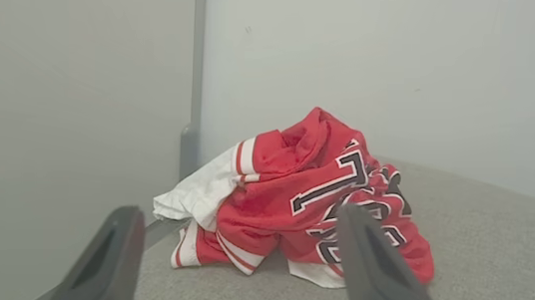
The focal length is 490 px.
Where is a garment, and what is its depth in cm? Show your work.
Pixel: (263, 197)
Edge pixels: (288, 129), (295, 275)
Size in the image = √((295 − 288)² + (275 − 129)²) = 146 px
True size ≈ 10.7 cm
Distance from the camera = focal length × true size ÷ size in the image = 490 × 10.7 ÷ 146 = 35.9 cm
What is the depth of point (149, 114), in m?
0.82
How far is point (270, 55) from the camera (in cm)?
81.4
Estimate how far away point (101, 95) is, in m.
0.71
